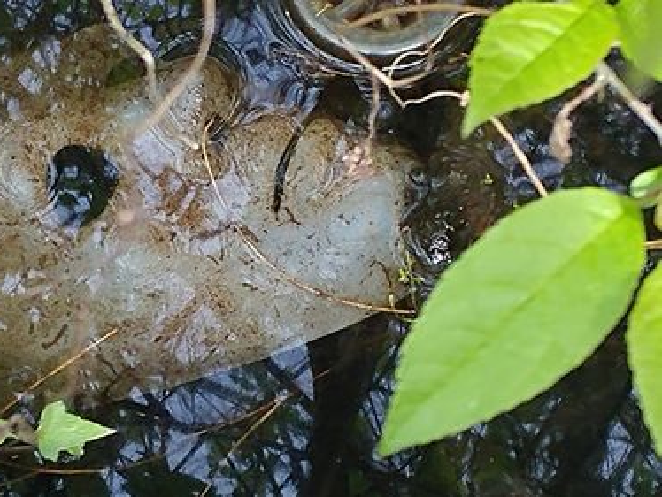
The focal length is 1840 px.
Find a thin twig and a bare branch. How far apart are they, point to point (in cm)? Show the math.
Thin twig: at (275, 266), depth ≈ 90.7 cm
Bare branch: at (59, 368), depth ≈ 89.8 cm
Gap across the image ≈ 11.7 cm
Depth gap = 90.7 - 89.8 = 0.9 cm
Straight-line distance = √(gap across the image² + depth gap²) = √(11.7² + 0.9²) = 11.7 cm
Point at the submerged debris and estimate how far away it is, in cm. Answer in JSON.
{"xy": [142, 243], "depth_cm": 90.6}
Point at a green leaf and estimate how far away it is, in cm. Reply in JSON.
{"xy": [517, 312], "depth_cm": 55.9}
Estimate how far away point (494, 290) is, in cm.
56.0
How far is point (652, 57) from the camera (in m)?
0.609
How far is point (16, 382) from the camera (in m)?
0.893
